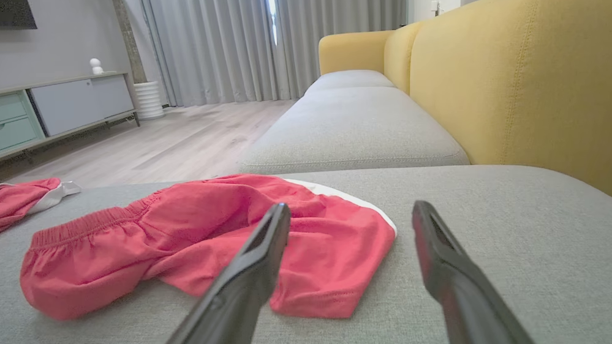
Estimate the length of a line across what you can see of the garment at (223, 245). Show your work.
True span: about 30.1 cm
Endpoints: (30, 247), (390, 245)
Span in the image = sqrt((390 - 30)^2 + (247 - 245)^2) = 360 px
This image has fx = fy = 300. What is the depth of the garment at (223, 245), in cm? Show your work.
Depth = focal length * true span / span in the image = 300 * 30.1 / 360 = 25.1 cm
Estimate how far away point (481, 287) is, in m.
0.07
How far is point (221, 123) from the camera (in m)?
2.67
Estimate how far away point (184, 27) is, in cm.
340.4
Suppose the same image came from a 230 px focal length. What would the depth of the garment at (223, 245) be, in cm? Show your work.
Depth = focal length * true span / span in the image = 230 * 30.1 / 360 = 19.2 cm
